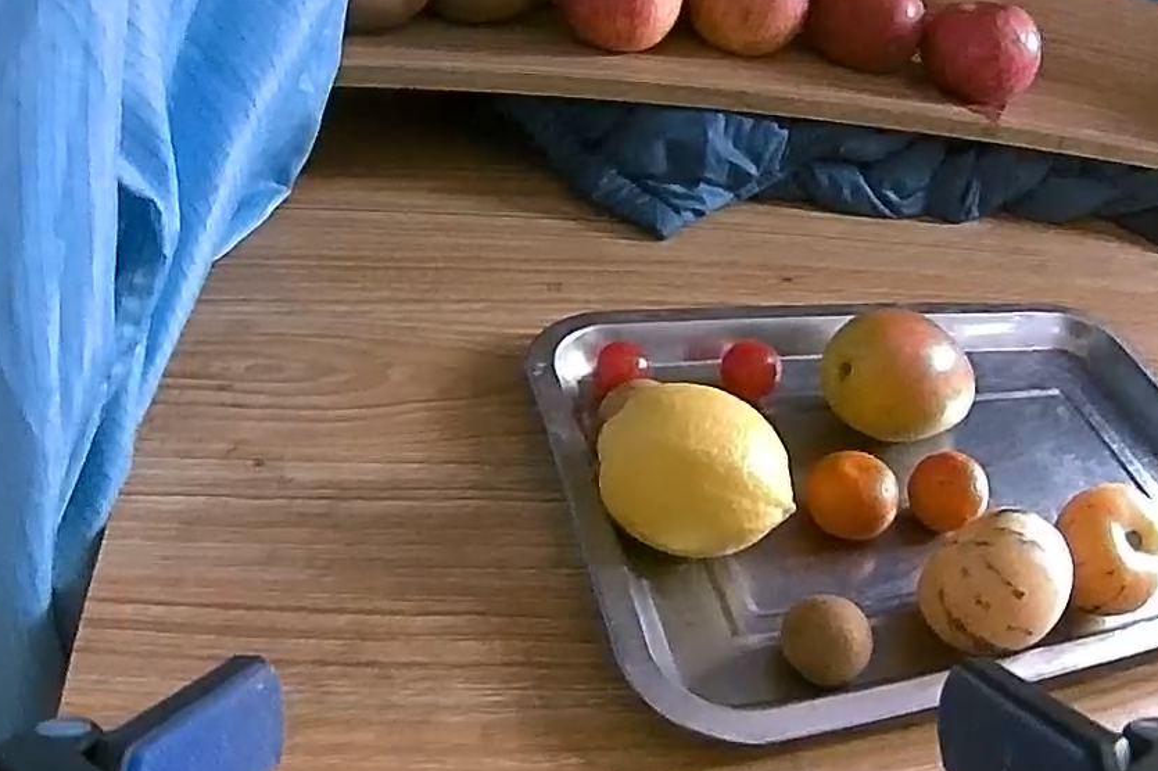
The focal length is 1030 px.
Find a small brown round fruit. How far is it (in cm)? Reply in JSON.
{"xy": [821, 634], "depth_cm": 29.8}
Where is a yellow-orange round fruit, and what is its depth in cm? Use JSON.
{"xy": [999, 578], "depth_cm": 29.8}
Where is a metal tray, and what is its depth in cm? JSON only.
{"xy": [1068, 409], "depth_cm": 44.3}
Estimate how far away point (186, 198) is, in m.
0.368
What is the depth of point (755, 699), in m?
0.302
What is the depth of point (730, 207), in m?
0.541
